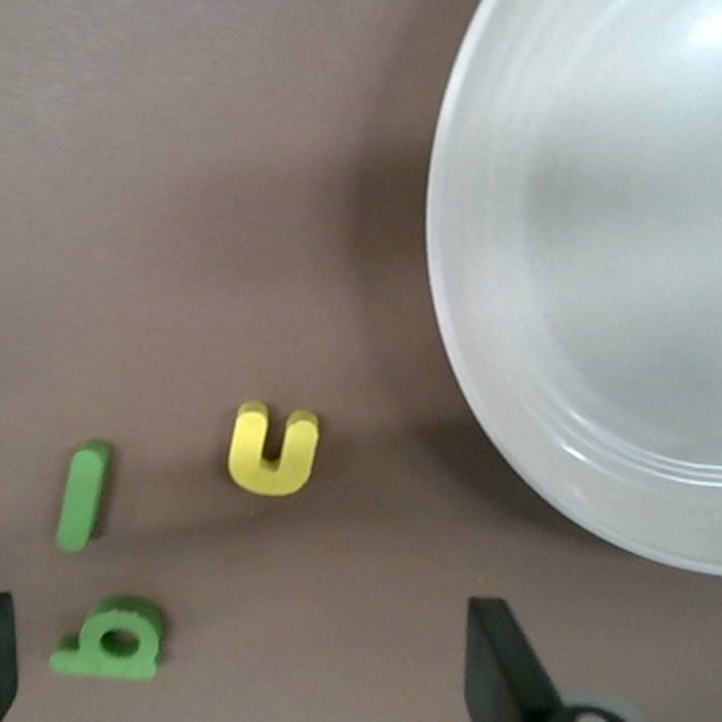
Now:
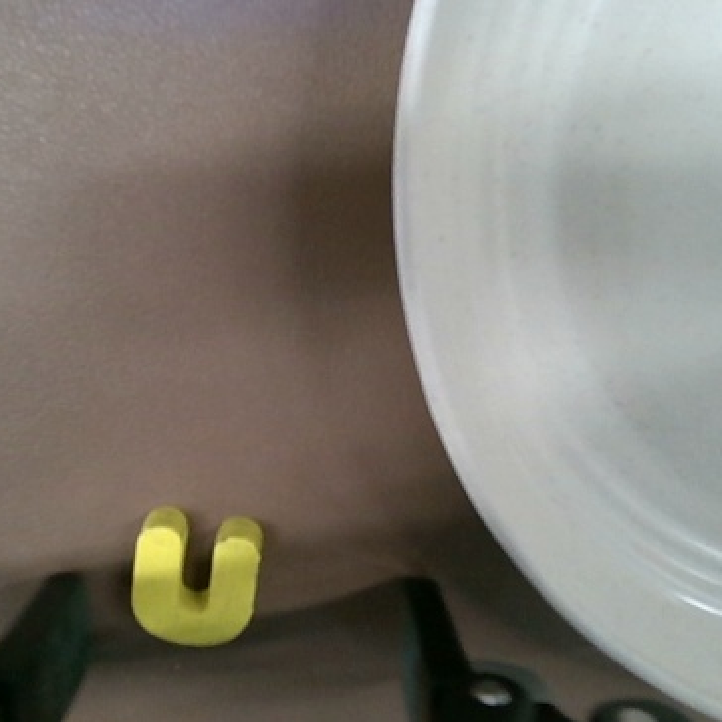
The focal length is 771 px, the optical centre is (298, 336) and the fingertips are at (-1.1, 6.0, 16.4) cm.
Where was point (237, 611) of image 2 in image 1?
[300, 473]
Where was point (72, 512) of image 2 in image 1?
[188, 402]
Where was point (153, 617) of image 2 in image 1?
[242, 476]
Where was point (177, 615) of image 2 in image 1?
[259, 475]
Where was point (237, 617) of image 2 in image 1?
[300, 476]
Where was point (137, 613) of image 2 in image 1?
[232, 473]
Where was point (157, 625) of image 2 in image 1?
[245, 481]
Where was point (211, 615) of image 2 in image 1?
[282, 475]
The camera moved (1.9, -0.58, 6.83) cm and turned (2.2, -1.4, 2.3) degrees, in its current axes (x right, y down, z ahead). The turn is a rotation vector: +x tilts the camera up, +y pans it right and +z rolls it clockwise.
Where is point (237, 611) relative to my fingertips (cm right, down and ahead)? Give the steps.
In image 1: (300, 473)
Lens distortion: small
Corrected for the turn = (300, 473) rotated by (-2.2, 1.4, -2.3) degrees = (325, 503)
Shift in y = 503 - 611 = -108 px
Pixels from centre = 503 - 336 = 167 px
Depth = (focal length * move down - pixels from centre * move ahead) / shift = (771 * (-0.58) - 167 * 6.83) / (-108) = (-447.18 - 1140.61) / (-108) = -1587.79 / (-108) = 14.7 cm
Right of the camera = (x - centre x) * depth / focal length = (237 - 298) * 14.7 / 771 = -1.2 cm
Down from the camera = (y - centre y) * depth / focal length = (611 - 336) * 14.7 / 771 = 5.2 cm
Offset = (right, down, depth) - fingertips = (-1.2, 5.2, 14.7) - (-1.1, 6.0, 16.4) = (-0.1, -0.8, -1.7) cm
If I closed now, would that point be between the fingertips? yes
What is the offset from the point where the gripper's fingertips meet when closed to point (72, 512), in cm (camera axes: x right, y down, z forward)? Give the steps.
In image 1: (188, 402)
Lens distortion: small
Corrected for the turn = (188, 402) rotated by (-2.2, 1.4, -2.3) degrees = (210, 436)
Shift in x = 210 - 72 = 138 px
Pixels from centre = 210 - 298 = -88 px
Depth = (focal length * move right - pixels from centre * move ahead) / shift = (771 * 1.9 - (-88) * 6.83) / 138 = (1464.9 - (-601.04)) / 138 = 2065.94 / 138 = 15.0 cm
Right of the camera = (x - centre x) * depth / focal length = (72 - 298) * 15.0 / 771 = -4.4 cm
Down from the camera = (y - centre y) * depth / focal length = (512 - 336) * 15.0 / 771 = 3.4 cm
Offset = (right, down, depth) - fingertips = (-4.4, 3.4, 15.0) - (-1.1, 6.0, 16.4) = (-3.3, -2.6, -1.4) cm
If I closed now, would that point be between the fingertips? no
